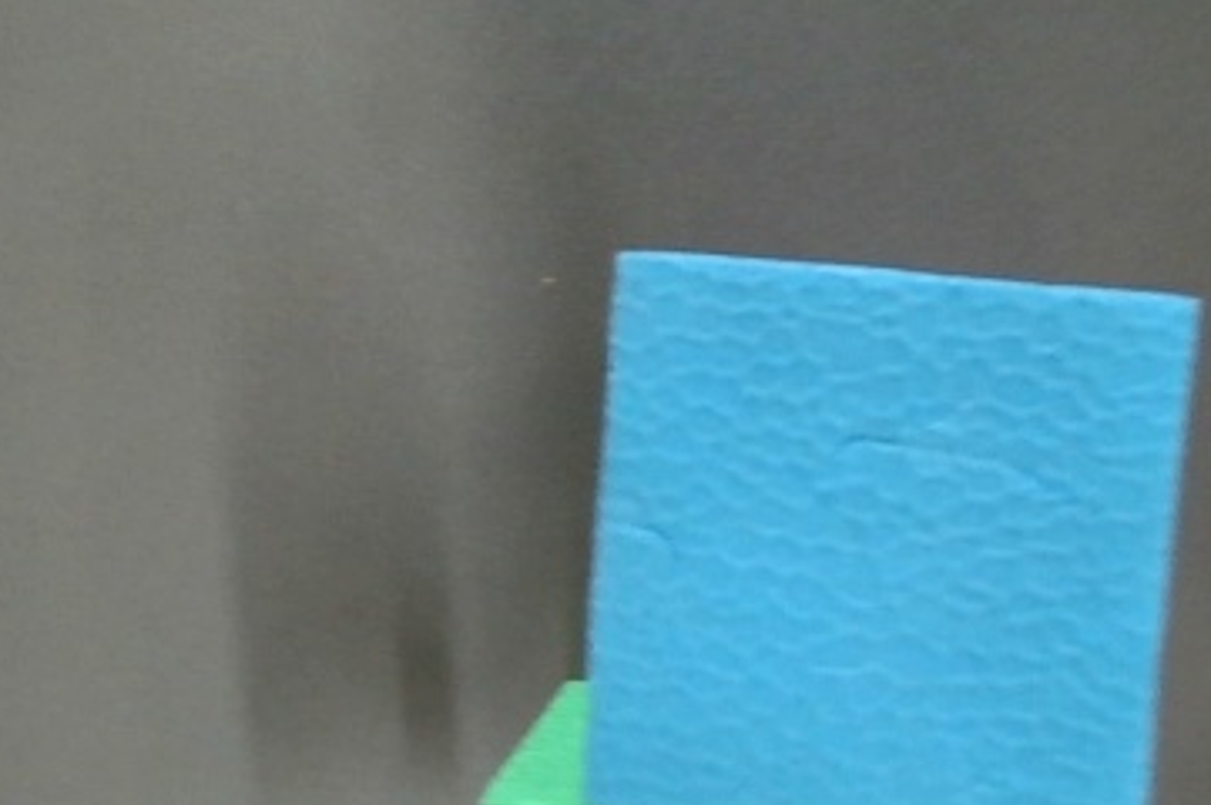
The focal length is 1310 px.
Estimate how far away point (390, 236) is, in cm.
19.4
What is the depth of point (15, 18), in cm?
19.2
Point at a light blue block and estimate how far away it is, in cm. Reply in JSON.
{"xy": [893, 488], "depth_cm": 13.4}
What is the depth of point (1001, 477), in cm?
13.4
